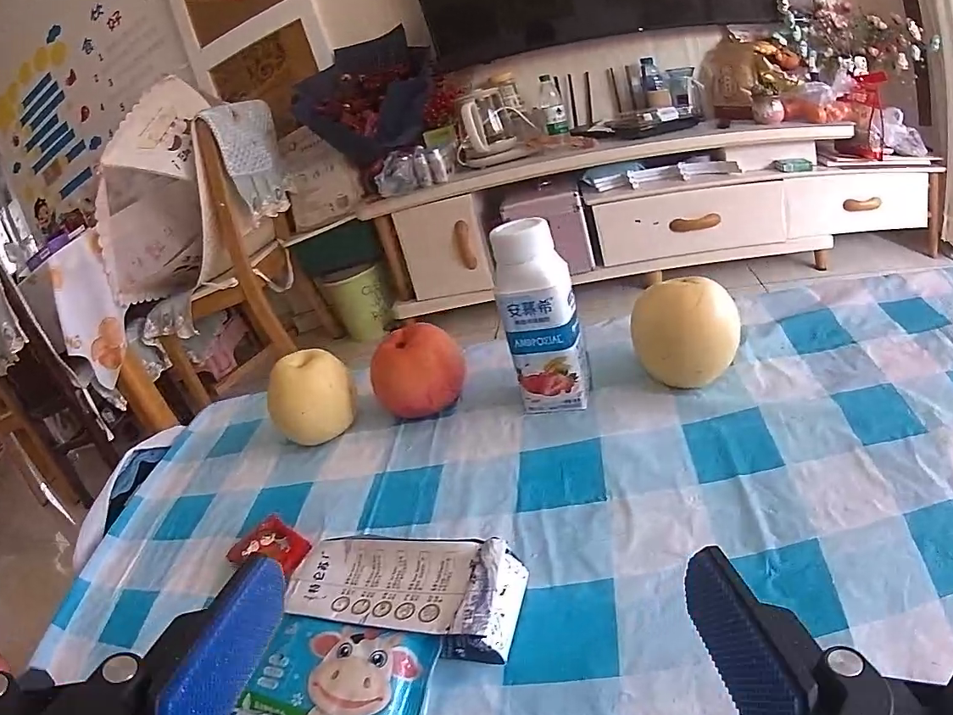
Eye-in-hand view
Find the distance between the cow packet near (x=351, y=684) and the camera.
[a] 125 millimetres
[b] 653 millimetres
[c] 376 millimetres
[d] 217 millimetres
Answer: d
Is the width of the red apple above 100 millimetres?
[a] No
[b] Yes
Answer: a
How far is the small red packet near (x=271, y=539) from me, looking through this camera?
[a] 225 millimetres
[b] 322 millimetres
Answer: b
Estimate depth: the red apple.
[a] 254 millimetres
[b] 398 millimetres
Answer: b
